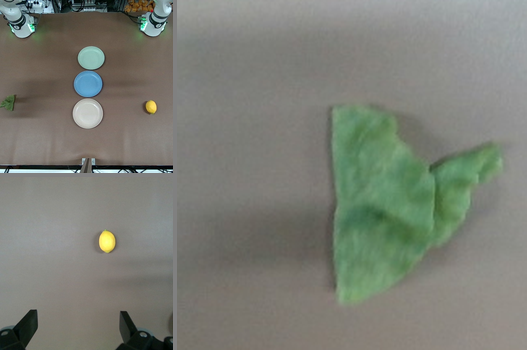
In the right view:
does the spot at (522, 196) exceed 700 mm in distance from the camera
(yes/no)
no
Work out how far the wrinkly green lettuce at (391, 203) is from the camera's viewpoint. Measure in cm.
I'd estimate 36.4 cm.
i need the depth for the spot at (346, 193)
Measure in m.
About 0.372 m.
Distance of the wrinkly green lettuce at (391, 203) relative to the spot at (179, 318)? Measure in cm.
About 16.5 cm apart.
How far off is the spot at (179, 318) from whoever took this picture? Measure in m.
I'd say 0.415 m.
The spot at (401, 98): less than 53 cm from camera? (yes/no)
yes
